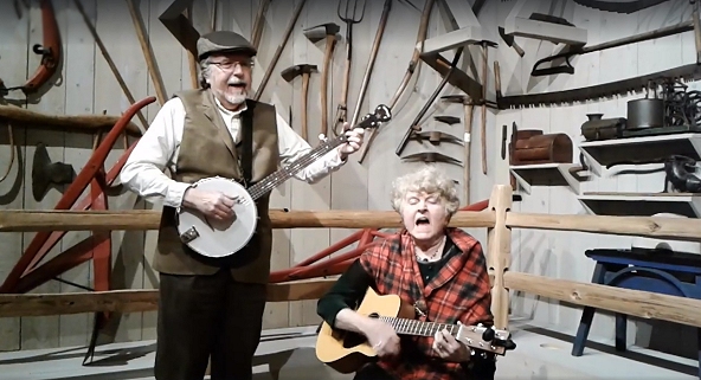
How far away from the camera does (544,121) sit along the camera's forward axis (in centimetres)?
375

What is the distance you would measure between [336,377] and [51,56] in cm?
207

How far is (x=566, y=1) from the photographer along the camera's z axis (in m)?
3.71

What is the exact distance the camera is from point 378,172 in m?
3.68

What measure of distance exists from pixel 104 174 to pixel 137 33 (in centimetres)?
79

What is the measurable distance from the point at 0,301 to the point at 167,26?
1.62 meters

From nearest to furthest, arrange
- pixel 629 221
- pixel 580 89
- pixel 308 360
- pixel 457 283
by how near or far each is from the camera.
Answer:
pixel 457 283, pixel 629 221, pixel 308 360, pixel 580 89

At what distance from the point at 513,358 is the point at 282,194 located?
156cm

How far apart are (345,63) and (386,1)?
0.48 meters

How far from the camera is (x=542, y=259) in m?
3.75

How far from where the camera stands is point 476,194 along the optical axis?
3.97m

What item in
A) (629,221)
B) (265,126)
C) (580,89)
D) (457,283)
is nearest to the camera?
(457,283)

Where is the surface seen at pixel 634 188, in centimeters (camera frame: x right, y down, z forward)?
(154, -1, 312)

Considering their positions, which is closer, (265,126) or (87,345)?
(265,126)

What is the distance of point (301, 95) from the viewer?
3436mm

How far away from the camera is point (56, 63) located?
2.87 meters

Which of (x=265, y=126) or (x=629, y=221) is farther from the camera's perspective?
(x=629, y=221)

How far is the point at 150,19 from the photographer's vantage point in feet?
10.1

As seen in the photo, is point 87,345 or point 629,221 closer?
point 629,221

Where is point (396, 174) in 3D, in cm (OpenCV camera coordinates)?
(29, -10, 371)

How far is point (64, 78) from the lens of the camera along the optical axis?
9.53 ft

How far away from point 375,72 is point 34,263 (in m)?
2.20

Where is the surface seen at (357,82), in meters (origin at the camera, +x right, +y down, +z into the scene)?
(0.04, -0.67, 3.60)
